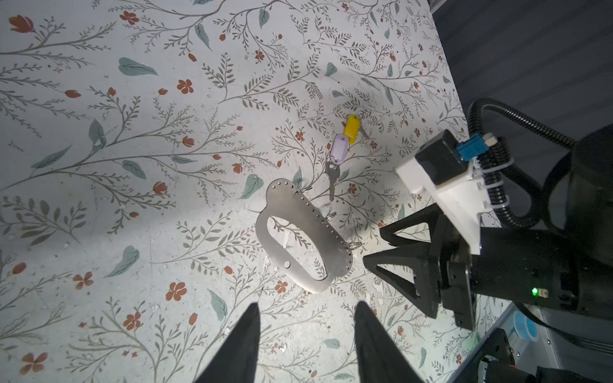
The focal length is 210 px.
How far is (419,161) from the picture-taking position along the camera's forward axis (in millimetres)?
180

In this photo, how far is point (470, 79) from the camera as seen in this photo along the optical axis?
56.6cm

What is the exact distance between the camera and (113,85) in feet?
0.68

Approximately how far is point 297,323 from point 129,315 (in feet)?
0.53

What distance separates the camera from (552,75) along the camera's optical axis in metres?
0.45

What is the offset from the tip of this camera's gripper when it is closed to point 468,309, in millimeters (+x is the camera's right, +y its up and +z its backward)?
(130, -38, -77)

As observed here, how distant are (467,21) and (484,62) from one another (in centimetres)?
11.1

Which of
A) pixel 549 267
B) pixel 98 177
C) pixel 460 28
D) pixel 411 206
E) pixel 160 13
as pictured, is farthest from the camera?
pixel 460 28

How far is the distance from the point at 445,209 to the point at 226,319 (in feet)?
0.74

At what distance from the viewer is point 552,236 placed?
16.5cm

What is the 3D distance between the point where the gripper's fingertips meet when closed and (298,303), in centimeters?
17.5

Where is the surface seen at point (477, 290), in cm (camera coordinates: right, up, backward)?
(14.8, -8.1, -18.5)

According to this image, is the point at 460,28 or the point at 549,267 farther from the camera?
the point at 460,28

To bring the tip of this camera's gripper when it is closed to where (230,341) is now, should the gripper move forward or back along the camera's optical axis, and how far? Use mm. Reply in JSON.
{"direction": "back", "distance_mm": 24}

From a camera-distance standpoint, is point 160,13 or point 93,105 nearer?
point 93,105

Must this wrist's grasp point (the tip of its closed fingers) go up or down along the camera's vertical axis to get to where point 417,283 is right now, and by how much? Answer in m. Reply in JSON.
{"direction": "down", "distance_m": 0.031}

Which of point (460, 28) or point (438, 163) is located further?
point (460, 28)

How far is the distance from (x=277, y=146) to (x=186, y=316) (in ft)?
0.64

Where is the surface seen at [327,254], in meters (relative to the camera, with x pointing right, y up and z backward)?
(0.028, -0.078, -0.283)

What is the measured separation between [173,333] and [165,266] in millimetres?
56

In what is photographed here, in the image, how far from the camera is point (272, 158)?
0.27m

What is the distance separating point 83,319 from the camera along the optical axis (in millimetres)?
170

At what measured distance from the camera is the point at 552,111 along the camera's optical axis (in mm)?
454

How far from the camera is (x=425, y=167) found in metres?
0.18

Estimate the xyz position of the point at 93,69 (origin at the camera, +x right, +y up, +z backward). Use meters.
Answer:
(-0.201, 0.108, -0.203)

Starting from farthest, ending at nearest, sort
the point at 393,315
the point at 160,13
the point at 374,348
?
the point at 393,315, the point at 160,13, the point at 374,348

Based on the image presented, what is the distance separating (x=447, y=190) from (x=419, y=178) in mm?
23
